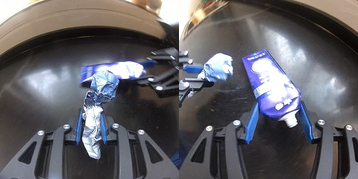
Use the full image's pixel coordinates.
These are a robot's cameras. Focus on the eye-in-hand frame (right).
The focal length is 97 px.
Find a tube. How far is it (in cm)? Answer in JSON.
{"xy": [270, 82], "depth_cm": 12.0}
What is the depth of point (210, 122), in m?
0.142
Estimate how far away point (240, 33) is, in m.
0.230
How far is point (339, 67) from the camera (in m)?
0.162
